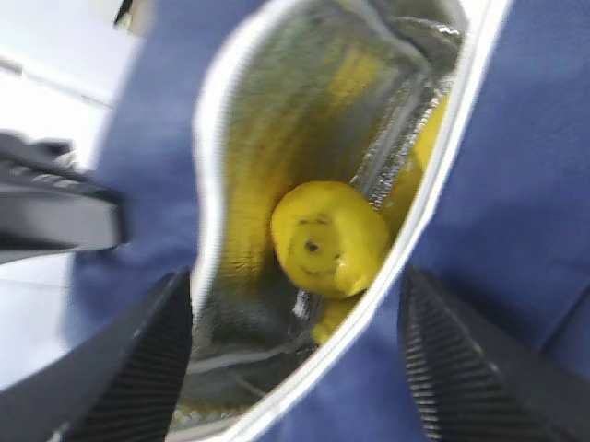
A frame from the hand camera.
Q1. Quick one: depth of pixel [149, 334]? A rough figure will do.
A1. About 9cm

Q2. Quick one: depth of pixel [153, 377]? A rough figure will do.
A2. About 9cm

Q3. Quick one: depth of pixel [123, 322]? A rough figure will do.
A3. About 9cm

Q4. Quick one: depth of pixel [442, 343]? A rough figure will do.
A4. About 9cm

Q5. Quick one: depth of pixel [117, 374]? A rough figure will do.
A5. About 7cm

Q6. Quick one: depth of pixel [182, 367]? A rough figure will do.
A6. About 11cm

